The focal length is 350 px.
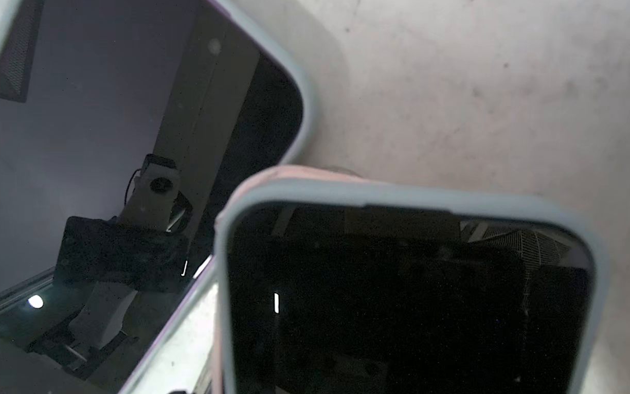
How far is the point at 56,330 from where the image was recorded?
0.396 feet

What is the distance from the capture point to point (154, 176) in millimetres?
103

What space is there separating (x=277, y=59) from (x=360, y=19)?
0.02 meters

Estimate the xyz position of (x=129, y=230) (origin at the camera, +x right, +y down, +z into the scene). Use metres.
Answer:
(-0.053, 0.009, 0.108)

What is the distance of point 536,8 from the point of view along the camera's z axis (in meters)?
0.08

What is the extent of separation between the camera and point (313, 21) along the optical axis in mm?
88

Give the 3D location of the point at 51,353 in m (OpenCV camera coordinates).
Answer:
(-0.085, 0.048, 0.123)

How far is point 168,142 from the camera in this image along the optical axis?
0.328ft

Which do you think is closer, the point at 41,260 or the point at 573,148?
the point at 573,148

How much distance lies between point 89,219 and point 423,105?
101 mm

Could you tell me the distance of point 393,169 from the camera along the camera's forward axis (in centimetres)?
9.3

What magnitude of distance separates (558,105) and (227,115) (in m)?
0.09

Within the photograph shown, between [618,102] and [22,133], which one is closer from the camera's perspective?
[618,102]

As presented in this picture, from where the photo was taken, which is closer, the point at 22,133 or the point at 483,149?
the point at 483,149

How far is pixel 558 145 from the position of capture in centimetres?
8.5

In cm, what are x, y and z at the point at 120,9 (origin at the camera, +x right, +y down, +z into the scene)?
(-4.7, -4.3, 9.4)

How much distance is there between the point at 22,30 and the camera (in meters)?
0.10

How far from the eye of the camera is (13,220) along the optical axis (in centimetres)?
11.6

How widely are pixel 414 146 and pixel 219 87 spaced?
53mm

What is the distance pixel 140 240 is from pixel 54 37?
0.175ft

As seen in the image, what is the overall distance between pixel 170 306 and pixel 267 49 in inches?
2.99
